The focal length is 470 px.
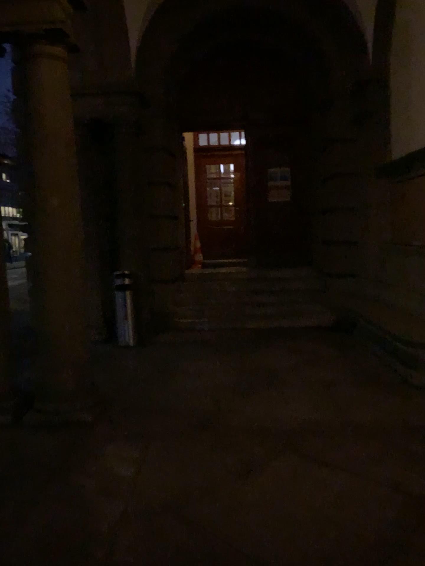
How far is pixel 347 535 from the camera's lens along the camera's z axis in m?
2.28

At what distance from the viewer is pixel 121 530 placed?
7.84 feet

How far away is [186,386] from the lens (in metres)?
4.55

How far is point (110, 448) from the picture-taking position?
3.30 metres

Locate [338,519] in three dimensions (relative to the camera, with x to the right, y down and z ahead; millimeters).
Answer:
(646, 1236, 2406)

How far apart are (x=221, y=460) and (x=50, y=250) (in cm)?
205

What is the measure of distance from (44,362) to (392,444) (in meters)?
2.72

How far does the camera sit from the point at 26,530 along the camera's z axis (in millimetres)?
2408

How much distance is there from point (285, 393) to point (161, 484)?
5.67ft

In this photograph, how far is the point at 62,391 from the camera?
12.8 ft

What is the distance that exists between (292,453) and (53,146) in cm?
287

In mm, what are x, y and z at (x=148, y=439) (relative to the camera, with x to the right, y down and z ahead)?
(-458, 1184, 3428)

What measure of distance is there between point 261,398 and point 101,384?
161 centimetres

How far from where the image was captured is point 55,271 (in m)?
3.76

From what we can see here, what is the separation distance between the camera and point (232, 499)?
8.61 feet

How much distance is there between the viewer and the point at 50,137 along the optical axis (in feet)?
12.1

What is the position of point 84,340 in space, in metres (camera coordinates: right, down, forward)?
(-1.09, 0.54, 4.03)
